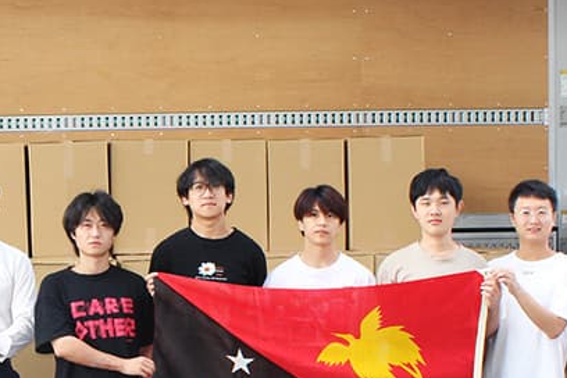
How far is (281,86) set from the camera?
679 centimetres

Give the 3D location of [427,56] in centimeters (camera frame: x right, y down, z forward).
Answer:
(86, -80, 696)

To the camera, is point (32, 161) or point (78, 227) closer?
point (78, 227)

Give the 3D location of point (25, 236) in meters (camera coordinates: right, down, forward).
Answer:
(-1.45, 0.27, 6.09)

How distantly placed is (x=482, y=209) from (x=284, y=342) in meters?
2.63

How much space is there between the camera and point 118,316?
4.46 meters

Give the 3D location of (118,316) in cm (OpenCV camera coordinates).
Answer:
(-67, 52, 446)

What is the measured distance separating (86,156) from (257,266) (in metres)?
1.80

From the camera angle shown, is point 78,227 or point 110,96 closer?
point 78,227

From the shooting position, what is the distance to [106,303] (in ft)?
14.6

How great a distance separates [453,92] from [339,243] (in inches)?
51.2

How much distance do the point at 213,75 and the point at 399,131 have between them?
46.7 inches

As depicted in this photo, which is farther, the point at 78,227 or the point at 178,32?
the point at 178,32

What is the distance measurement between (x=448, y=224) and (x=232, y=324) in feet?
3.23

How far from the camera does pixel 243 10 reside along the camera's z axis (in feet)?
22.3

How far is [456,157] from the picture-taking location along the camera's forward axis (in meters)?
6.95

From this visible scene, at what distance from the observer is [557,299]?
462cm

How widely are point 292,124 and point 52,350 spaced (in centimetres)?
281

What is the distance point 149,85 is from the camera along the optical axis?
21.8 feet

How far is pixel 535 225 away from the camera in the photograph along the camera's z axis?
468cm

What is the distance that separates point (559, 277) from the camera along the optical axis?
464 centimetres
